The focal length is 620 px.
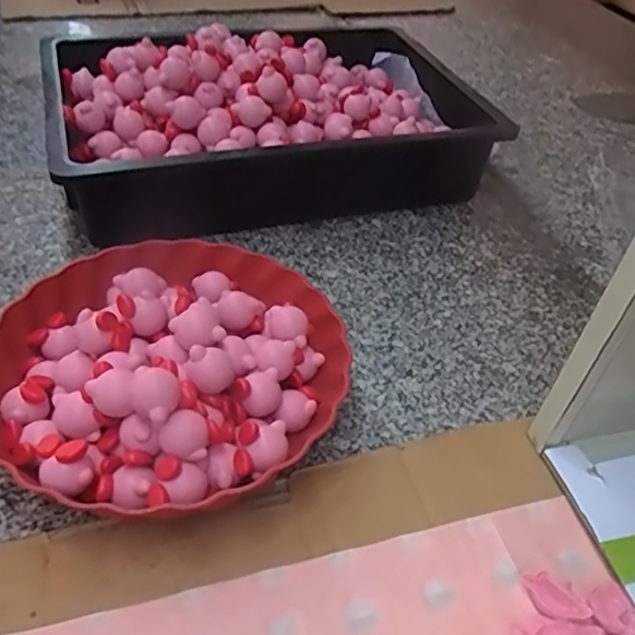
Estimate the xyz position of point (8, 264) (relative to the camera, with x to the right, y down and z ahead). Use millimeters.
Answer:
(-265, -45, 530)

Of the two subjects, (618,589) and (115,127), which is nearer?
(618,589)

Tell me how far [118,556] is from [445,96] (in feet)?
1.860

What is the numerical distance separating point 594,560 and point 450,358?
0.598 ft

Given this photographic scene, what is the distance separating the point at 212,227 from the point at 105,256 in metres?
0.131

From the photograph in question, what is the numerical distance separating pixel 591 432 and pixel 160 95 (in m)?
0.479

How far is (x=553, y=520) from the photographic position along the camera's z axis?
0.396 m

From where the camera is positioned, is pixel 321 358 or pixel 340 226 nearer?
pixel 321 358

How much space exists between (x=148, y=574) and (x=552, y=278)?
1.443ft

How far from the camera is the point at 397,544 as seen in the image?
0.376m

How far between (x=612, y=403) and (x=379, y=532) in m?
0.176

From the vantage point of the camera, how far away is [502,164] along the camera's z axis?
741 millimetres

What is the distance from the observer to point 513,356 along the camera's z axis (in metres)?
0.512

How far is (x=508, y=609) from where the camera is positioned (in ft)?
1.160

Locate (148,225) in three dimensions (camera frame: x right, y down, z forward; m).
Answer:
(-0.154, -0.084, 0.566)

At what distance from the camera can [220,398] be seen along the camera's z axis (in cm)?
39.6

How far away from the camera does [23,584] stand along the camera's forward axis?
1.108ft

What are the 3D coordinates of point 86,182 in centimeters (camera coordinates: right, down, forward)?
(-18.6, -10.9, 49.9)

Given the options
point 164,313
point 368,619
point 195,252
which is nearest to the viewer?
point 368,619

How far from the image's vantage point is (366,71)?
2.538ft

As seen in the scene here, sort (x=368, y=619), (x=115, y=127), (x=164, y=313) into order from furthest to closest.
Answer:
(x=115, y=127), (x=164, y=313), (x=368, y=619)

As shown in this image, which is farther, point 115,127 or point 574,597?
point 115,127

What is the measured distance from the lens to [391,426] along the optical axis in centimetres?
45.1
